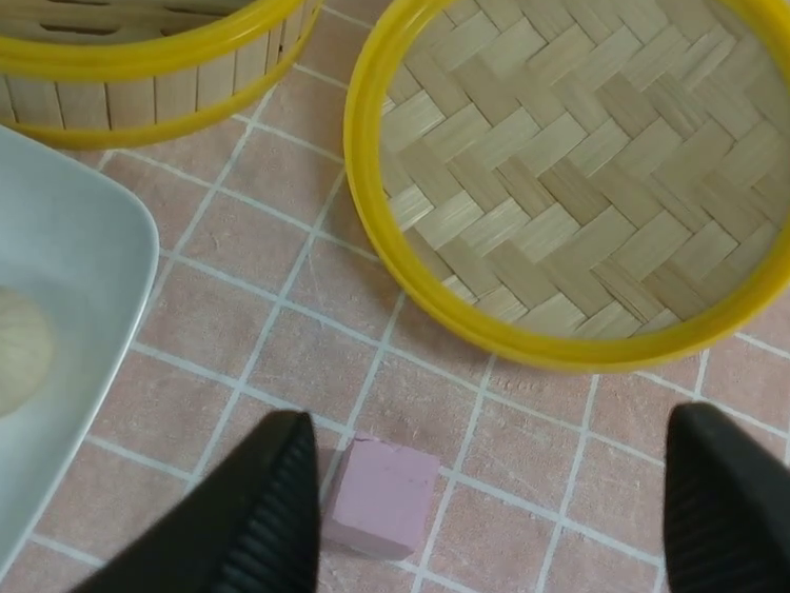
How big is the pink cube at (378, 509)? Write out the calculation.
Real size ≈ 4.2 cm
Endpoints: (366, 553), (398, 446)
Size in the image = √((398 - 366)² + (553 - 446)²) = 112 px
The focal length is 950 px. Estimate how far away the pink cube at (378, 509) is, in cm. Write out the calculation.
Depth = focal length × real size / size in the image = 950 × 4.2 / 112 = 35.6 cm
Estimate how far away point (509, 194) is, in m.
0.457
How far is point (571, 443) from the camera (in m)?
0.419
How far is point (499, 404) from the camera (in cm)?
42.1
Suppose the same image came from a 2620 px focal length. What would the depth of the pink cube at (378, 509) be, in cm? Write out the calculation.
Depth = focal length × real size / size in the image = 2620 × 4.2 / 112 = 98.2 cm
